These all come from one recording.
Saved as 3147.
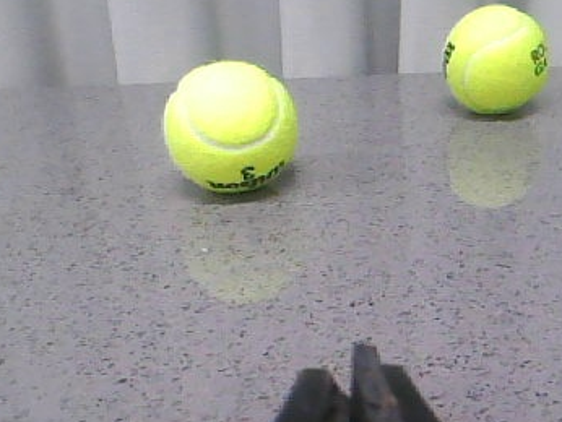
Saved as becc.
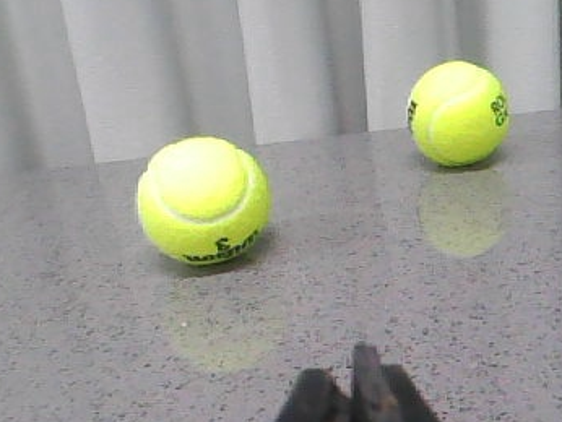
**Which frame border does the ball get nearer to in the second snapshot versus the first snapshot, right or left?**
Right

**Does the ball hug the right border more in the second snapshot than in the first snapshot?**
Yes

